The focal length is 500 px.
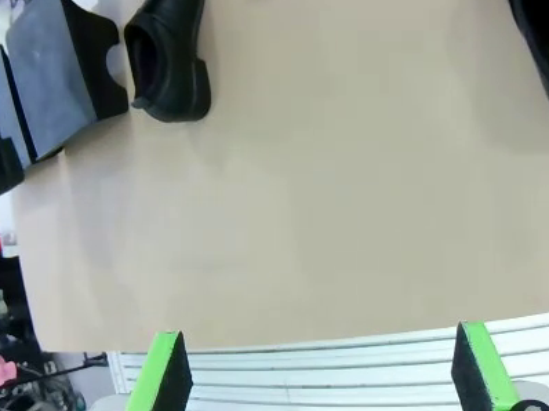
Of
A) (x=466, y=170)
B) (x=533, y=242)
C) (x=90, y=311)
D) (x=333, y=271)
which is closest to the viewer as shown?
(x=533, y=242)

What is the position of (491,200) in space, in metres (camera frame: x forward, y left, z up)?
(0.422, -0.195, 0.004)

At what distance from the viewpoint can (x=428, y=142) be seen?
1.504 feet

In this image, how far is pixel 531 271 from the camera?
1.319 feet

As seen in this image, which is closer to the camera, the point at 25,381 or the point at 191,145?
the point at 191,145

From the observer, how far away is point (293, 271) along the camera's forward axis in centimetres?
56.8

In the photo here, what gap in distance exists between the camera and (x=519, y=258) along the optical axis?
0.41 m

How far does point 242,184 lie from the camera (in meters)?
0.61

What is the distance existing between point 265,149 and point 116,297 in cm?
39.8

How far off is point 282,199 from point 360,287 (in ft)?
0.45

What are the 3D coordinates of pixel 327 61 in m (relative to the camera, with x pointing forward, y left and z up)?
(0.523, -0.056, 0.156)

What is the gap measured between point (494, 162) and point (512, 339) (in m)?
0.25

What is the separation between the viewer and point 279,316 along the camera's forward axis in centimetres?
58.6

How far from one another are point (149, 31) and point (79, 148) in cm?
35.8

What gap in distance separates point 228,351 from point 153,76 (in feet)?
1.60

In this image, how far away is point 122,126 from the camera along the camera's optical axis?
2.506ft

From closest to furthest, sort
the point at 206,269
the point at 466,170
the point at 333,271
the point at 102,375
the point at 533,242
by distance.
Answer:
the point at 533,242
the point at 466,170
the point at 333,271
the point at 206,269
the point at 102,375

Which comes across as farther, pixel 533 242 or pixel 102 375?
pixel 102 375

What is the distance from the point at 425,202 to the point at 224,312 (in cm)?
31.1

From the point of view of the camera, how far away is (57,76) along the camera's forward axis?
2.403 feet

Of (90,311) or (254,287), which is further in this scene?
(90,311)

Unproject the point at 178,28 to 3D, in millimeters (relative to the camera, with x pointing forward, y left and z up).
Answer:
(596, 123, 222)

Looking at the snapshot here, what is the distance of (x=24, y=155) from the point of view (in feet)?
2.82
